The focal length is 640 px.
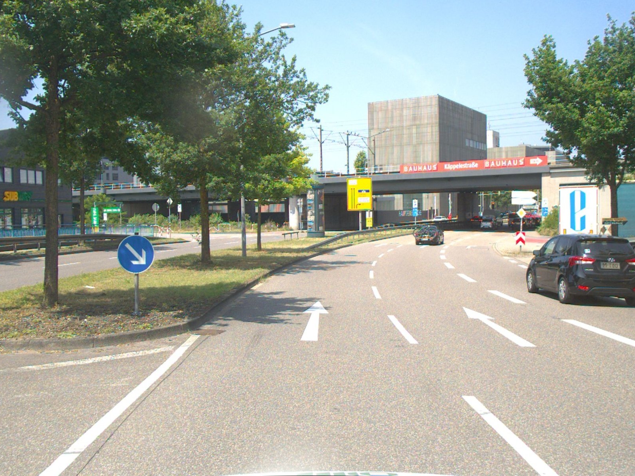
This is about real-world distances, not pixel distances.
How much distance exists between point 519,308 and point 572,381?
7028 millimetres

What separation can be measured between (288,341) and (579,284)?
8171mm

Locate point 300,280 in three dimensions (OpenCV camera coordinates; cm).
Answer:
(-52, 122, 1942)

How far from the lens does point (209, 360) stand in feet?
25.7

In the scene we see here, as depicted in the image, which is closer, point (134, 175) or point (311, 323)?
point (311, 323)

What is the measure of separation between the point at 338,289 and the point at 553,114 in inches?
365

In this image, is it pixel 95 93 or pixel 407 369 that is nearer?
pixel 407 369

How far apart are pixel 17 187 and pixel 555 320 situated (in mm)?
45924

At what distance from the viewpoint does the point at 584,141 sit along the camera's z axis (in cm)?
1965

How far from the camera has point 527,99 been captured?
2356 centimetres

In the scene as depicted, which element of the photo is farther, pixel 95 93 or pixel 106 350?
pixel 95 93

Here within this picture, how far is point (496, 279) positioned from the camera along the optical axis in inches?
856

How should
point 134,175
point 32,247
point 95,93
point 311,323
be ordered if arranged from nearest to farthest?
point 95,93, point 311,323, point 134,175, point 32,247

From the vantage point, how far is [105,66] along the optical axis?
1115 cm

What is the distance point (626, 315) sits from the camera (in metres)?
12.6

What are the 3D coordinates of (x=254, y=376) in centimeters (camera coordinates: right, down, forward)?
(-69, 144, 703)

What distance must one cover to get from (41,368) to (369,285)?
39.8 ft

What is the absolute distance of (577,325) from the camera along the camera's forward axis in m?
11.2

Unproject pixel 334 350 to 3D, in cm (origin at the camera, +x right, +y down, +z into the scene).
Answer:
(22, 142, 847)

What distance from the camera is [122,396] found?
610 cm

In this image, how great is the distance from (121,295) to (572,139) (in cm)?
1463

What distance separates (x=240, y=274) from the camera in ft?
61.4

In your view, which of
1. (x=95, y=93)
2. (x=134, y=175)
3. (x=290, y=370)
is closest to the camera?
(x=290, y=370)
